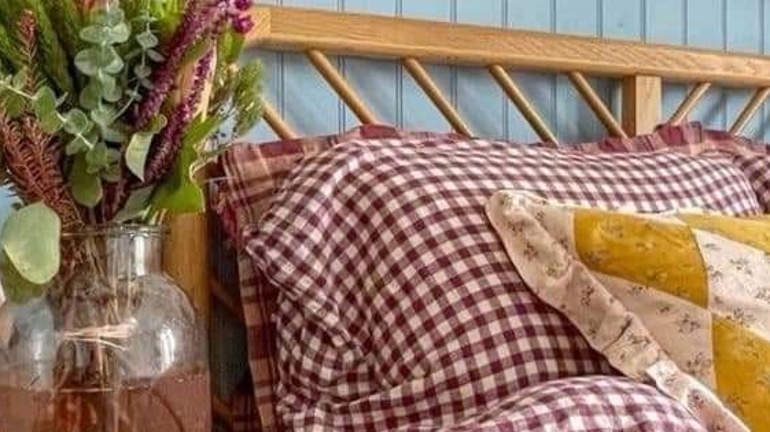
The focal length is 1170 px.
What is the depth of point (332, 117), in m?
1.279
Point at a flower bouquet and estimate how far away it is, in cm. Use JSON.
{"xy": [76, 177], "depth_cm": 82.9}
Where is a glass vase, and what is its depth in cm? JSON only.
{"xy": [100, 402], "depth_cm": 83.8}
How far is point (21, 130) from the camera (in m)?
0.797
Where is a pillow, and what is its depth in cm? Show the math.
Pixel: (434, 281)
Edge pixels: (277, 364), (726, 158)
Span in the image = √((726 − 277)² + (364 − 158)²) = 494 px
Physical span ≈ 42.0 cm
Distance = focal length × physical span ÷ span in the image = 1170 × 42.0 ÷ 494 = 99.5 cm
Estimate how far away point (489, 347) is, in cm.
91.6
